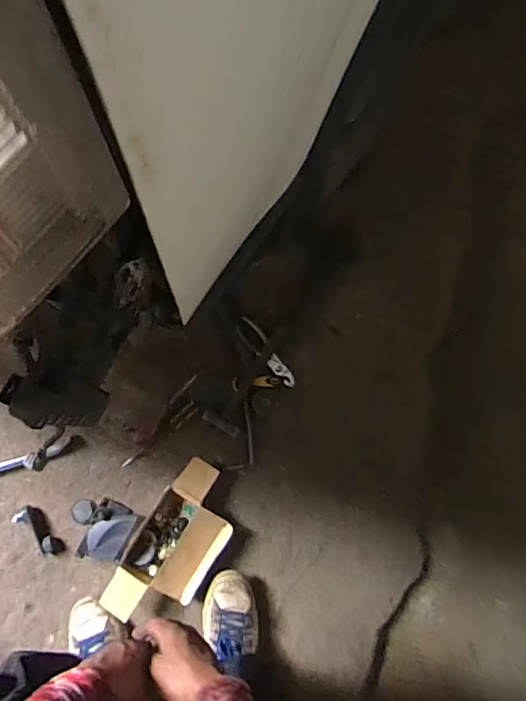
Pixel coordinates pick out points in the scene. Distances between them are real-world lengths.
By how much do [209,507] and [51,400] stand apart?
62.9cm

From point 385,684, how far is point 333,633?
14.1 cm

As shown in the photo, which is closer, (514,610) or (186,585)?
(186,585)

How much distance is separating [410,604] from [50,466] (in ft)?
2.647

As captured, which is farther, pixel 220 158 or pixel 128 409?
pixel 128 409

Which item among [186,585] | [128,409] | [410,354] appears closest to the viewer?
[186,585]

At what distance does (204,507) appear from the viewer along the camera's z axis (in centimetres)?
98.3

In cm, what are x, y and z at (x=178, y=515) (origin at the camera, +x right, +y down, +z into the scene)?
(-17.0, 33.4, 97.1)

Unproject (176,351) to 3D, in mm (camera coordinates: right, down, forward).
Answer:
(-187, 2, 1037)

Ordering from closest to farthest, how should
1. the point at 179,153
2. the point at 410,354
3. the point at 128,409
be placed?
1. the point at 179,153
2. the point at 128,409
3. the point at 410,354

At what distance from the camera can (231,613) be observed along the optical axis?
0.902 meters

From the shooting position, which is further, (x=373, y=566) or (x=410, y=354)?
(x=410, y=354)

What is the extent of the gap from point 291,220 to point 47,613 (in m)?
0.990

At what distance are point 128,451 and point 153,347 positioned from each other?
224 millimetres

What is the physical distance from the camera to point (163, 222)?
626mm

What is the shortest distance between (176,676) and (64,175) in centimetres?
52.6

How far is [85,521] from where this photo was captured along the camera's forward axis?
98.1 cm

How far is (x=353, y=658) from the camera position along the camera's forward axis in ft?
3.120

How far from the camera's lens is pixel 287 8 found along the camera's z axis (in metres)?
0.503

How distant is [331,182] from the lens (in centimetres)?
117.5

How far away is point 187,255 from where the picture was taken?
0.649 metres

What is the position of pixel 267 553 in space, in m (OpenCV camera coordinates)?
(0.010, 0.415, 0.981)

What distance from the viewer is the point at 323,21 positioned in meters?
0.503
